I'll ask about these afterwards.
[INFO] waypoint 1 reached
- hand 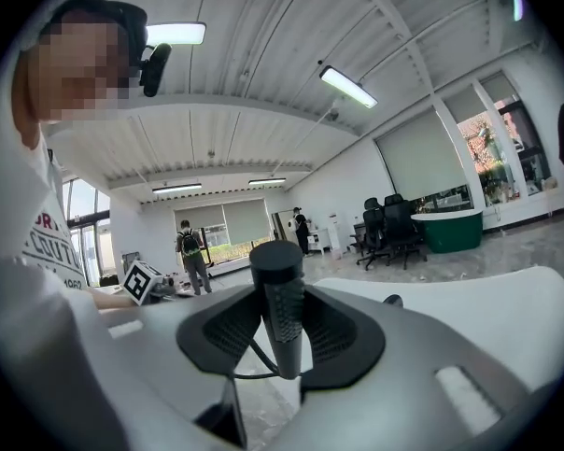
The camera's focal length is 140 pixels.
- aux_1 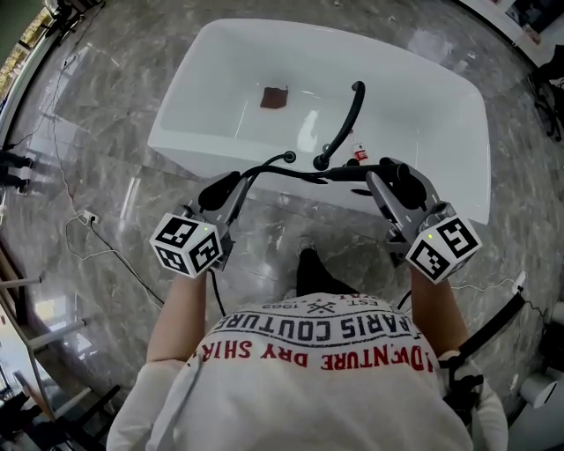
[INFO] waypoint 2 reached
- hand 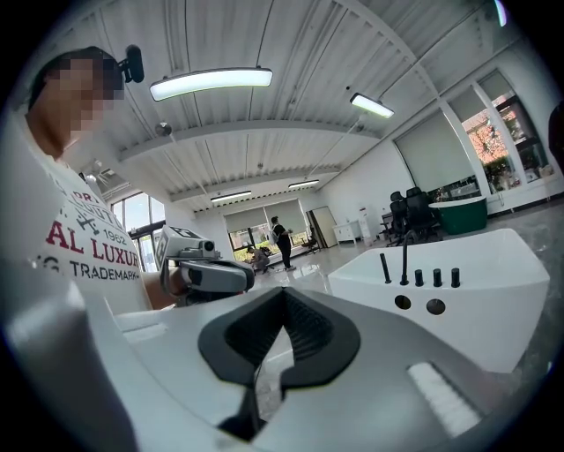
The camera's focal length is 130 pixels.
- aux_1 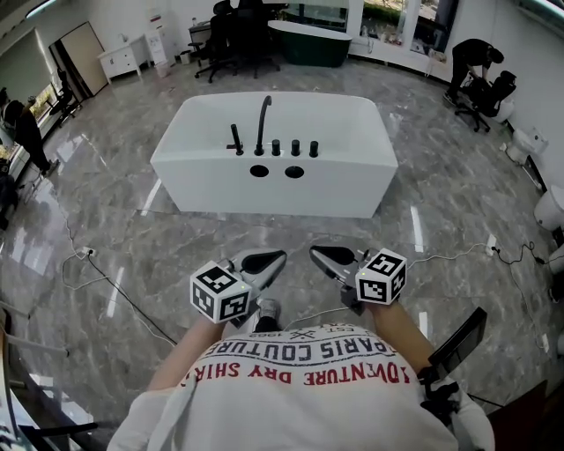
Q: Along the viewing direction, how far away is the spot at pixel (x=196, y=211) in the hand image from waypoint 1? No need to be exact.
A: 4.1 metres.
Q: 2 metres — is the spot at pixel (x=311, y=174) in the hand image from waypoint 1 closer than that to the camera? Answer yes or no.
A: No.
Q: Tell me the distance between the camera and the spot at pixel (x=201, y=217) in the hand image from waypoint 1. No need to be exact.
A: 4.2 metres.
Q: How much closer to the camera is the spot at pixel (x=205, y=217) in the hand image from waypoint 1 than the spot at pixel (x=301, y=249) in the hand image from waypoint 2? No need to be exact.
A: 0.9 metres.
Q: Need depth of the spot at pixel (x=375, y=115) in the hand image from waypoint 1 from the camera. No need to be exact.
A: 2.2 metres.
